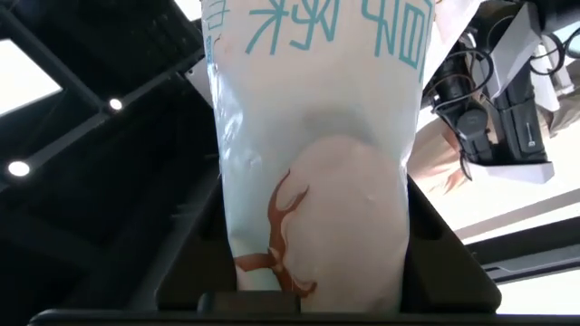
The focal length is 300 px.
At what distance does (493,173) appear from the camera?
56.4cm

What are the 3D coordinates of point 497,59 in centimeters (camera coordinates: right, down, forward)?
(32.0, -16.4, 45.0)

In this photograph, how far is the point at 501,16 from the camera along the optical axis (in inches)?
16.86

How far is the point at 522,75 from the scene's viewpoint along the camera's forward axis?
48.1cm

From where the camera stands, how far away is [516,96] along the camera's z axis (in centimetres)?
49.5

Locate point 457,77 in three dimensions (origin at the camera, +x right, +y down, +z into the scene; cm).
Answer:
(27.2, -14.4, 47.8)

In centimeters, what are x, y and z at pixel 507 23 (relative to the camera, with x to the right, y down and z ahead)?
(32.0, -20.9, 43.0)

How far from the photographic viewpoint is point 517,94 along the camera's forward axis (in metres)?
0.494

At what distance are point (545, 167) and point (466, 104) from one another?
197 mm

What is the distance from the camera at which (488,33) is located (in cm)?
43.8

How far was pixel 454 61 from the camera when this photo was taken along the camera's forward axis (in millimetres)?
465

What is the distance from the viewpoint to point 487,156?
56.5cm

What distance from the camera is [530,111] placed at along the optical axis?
509mm
